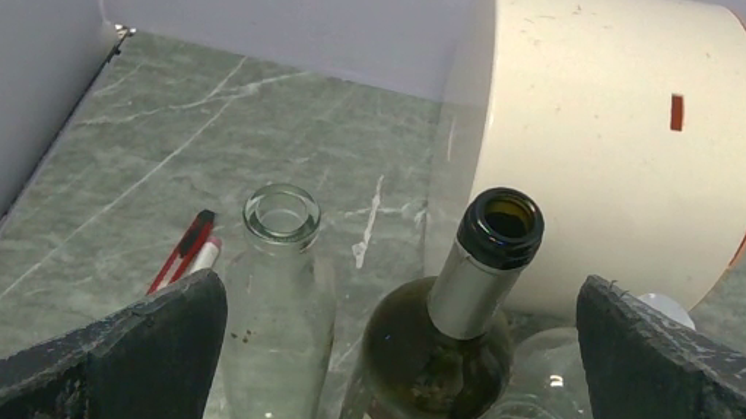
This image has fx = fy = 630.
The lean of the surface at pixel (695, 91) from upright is 74 deg.
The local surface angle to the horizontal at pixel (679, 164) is 42 deg.
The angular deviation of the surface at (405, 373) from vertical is 36 deg.
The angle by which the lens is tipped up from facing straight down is 37 deg.
